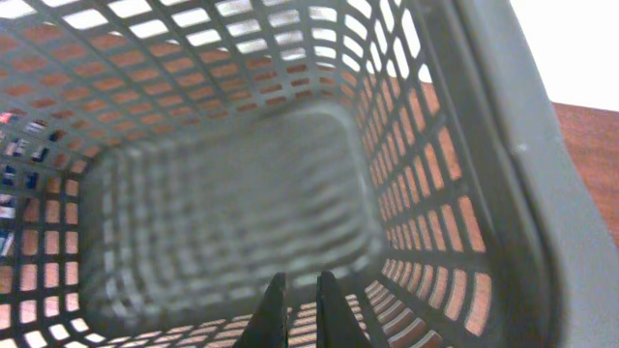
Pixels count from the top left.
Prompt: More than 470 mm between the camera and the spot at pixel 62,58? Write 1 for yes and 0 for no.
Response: 0

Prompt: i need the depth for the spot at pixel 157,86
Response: around 319 mm

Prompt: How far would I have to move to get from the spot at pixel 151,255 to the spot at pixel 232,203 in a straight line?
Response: around 116 mm

